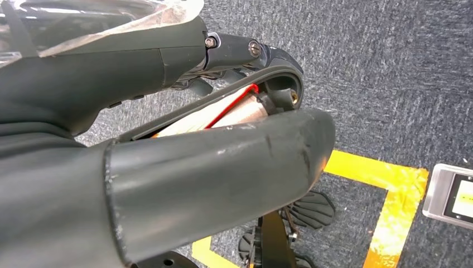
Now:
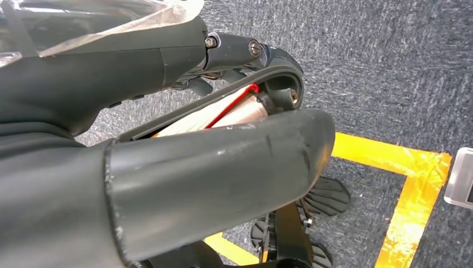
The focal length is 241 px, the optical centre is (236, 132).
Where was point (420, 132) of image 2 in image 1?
[399, 148]
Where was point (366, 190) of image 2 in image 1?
[350, 203]
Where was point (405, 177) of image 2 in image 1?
[386, 191]
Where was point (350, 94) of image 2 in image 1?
[334, 110]
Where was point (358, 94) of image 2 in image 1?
[342, 111]
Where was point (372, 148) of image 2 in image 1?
[355, 163]
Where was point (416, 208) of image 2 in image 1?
[397, 221]
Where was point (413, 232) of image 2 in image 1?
[394, 245]
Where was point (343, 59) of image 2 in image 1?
[328, 77]
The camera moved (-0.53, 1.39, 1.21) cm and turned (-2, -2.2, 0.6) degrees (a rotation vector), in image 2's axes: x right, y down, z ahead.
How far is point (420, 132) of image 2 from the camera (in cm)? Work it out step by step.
In image 1: (399, 148)
Lens distortion: small
With the camera's turn undone = (399, 148) rotated by (2, 2.2, -0.6) degrees = (413, 138)
Shift in x = 413 - 420 = -7 px, too small to triangulate
Depth by eye ~ 50.2 cm
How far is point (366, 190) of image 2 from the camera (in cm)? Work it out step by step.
In image 1: (350, 203)
Lens distortion: small
With the camera's turn undone = (350, 203) rotated by (2, 2.2, -0.6) degrees = (361, 194)
Shift in x = 361 - 366 = -5 px, too small to triangulate
Depth by eye ~ 56.2 cm
